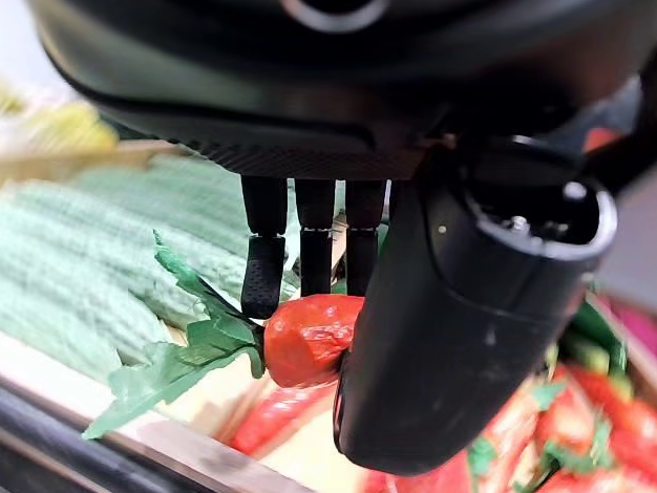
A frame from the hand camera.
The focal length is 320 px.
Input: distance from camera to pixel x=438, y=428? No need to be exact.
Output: Approximately 7 cm.
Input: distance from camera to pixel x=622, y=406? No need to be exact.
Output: Approximately 30 cm.
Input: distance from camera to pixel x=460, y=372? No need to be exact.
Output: Approximately 6 cm.
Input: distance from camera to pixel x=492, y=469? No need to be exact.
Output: Approximately 20 cm.
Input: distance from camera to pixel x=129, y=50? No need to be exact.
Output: Approximately 5 cm.
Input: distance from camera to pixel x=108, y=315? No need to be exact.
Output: Approximately 23 cm.
